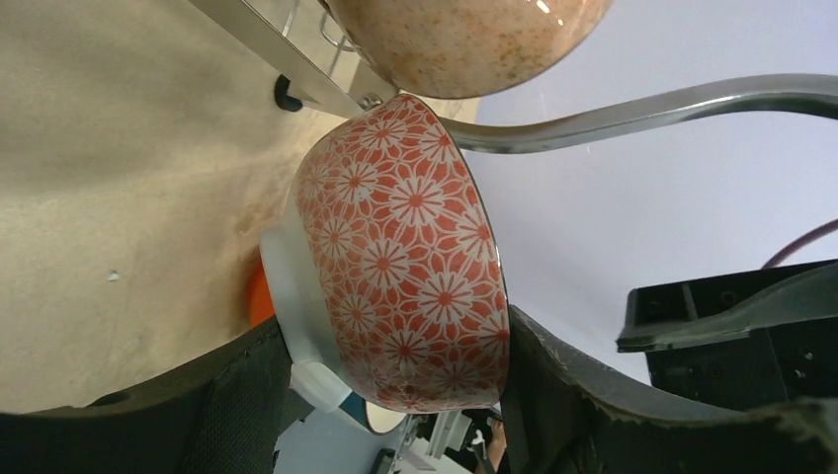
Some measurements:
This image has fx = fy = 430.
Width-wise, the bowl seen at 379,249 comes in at 6.6 cm.
